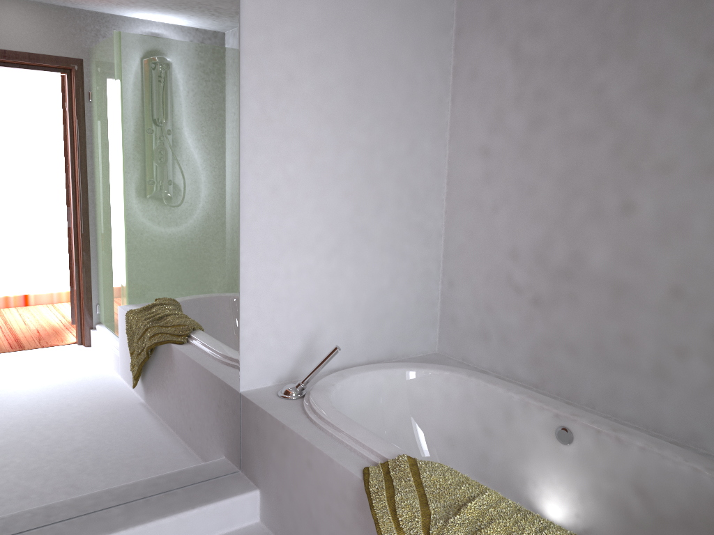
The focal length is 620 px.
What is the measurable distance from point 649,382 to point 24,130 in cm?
218

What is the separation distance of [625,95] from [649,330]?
2.68 ft

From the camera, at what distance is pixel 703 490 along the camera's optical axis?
181 centimetres

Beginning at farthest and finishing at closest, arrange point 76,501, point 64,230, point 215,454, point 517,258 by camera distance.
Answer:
point 517,258 → point 215,454 → point 76,501 → point 64,230

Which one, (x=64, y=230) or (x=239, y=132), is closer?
(x=64, y=230)

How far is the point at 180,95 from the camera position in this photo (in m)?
2.09

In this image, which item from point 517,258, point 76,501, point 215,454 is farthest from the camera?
point 517,258

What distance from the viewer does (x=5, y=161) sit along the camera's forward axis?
1819 millimetres

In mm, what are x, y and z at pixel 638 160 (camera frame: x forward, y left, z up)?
(2121, -965, 367)

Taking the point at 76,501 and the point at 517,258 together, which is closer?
the point at 76,501

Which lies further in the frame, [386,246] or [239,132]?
[386,246]

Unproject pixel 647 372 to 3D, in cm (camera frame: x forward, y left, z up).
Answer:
(215, -101, -36)

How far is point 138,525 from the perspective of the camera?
206cm

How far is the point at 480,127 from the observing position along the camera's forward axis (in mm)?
2693

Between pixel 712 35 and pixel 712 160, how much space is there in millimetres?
383

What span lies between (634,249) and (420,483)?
1136mm

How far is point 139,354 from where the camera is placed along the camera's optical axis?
2.14 meters

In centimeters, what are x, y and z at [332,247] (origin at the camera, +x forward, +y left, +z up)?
(257, 10, 8)

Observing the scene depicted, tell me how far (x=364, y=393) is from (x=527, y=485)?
721 mm

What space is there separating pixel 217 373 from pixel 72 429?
52 cm

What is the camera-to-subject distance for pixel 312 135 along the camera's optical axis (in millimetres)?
2433

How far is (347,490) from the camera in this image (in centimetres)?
182

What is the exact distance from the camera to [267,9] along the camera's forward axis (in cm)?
225
